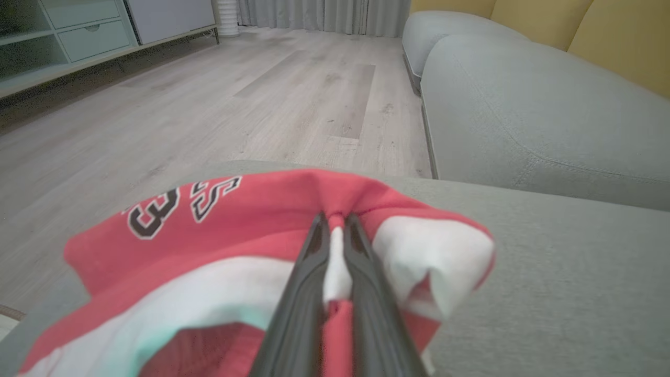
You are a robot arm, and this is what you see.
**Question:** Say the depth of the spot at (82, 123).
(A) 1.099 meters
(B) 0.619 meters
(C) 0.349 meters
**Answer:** A

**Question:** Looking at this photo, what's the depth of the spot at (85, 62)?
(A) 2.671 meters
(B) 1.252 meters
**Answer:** B

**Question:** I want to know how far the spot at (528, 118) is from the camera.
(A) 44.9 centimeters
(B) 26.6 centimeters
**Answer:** A

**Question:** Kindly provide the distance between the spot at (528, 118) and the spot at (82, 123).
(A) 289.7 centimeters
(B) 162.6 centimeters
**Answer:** B

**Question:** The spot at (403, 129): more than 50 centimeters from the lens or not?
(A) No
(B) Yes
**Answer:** B

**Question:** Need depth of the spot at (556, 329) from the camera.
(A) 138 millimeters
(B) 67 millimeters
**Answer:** A

